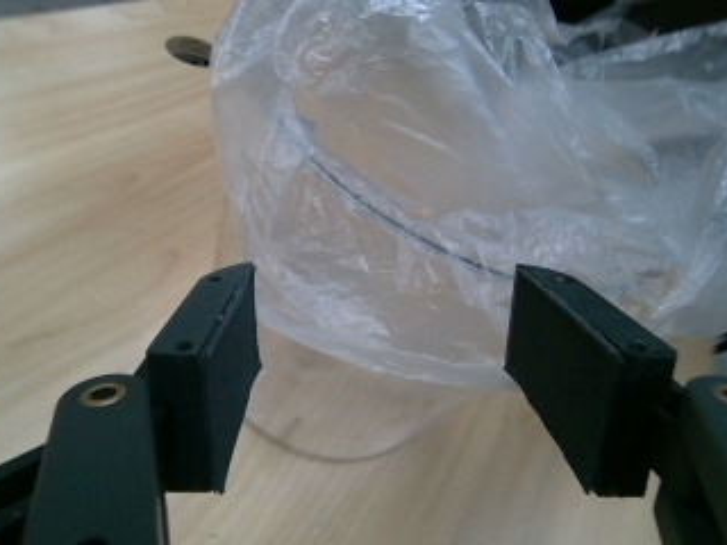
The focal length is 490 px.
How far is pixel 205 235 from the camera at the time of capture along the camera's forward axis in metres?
0.30

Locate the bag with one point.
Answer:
(448, 194)

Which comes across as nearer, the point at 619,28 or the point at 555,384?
the point at 555,384

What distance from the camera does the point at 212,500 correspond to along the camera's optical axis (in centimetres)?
21.0

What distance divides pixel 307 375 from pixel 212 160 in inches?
6.96

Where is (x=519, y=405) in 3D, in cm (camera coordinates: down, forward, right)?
(8.4, 31.5, 9.7)

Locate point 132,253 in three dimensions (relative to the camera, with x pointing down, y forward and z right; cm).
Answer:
(-1.1, 27.3, -13.1)

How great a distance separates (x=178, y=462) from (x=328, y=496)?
177 millimetres

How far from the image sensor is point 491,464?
279mm

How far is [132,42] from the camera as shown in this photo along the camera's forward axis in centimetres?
40.3

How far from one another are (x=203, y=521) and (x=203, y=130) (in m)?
0.27

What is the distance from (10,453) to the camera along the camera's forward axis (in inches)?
7.51

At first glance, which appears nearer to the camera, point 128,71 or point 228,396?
point 228,396

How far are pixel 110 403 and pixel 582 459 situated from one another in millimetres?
72

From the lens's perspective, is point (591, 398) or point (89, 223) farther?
point (89, 223)

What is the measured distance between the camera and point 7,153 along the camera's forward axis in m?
0.28

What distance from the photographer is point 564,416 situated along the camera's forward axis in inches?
3.39

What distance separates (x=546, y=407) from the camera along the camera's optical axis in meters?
0.09
